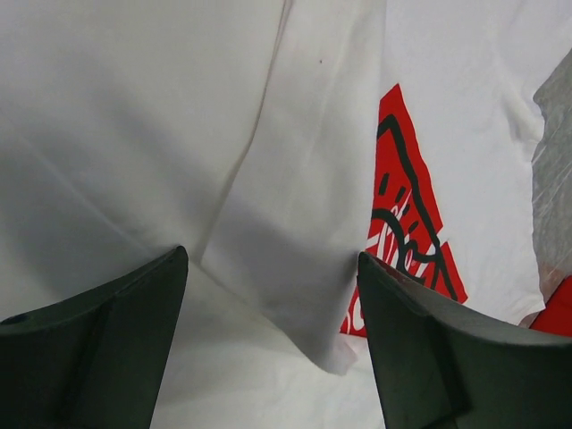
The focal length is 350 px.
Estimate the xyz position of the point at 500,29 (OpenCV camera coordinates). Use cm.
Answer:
(14.4, -12.5, 23.1)

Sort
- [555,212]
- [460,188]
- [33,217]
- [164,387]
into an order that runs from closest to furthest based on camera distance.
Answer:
[33,217]
[164,387]
[460,188]
[555,212]

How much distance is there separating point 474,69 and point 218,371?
0.808 ft

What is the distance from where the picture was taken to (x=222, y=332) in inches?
7.20

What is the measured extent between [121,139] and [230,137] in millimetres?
43

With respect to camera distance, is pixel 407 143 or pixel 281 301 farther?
pixel 407 143

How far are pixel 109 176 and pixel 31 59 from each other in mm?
41

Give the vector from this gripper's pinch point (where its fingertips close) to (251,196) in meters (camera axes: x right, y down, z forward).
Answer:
(-0.010, -0.027, 0.014)

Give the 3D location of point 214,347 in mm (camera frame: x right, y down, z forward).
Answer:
(-37, 69, 183)

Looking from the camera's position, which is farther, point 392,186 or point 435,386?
point 392,186

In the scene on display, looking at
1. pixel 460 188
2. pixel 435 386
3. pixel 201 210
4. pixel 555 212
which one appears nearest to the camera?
pixel 435 386

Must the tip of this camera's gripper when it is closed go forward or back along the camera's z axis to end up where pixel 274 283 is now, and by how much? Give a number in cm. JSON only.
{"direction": "forward", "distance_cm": 3.9}

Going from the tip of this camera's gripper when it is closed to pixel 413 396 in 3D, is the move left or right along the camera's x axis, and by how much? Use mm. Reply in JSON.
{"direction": "right", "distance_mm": 37}

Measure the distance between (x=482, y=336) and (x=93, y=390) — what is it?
0.083m

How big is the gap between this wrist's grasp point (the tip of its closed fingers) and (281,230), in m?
0.031

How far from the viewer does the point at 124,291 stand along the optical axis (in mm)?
96

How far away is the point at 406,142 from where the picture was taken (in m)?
0.215

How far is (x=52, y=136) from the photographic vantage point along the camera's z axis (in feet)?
0.366

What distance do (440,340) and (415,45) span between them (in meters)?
0.173

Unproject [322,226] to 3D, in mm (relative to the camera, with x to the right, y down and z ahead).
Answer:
(20, 5, 187)

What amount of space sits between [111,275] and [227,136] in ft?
0.240

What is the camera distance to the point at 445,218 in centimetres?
27.5

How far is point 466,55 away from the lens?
0.720 feet

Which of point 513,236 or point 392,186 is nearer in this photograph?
point 392,186

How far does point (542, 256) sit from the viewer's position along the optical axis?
46.4 centimetres

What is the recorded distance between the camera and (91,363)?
7.8cm

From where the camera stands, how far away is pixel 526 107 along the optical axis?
290 millimetres
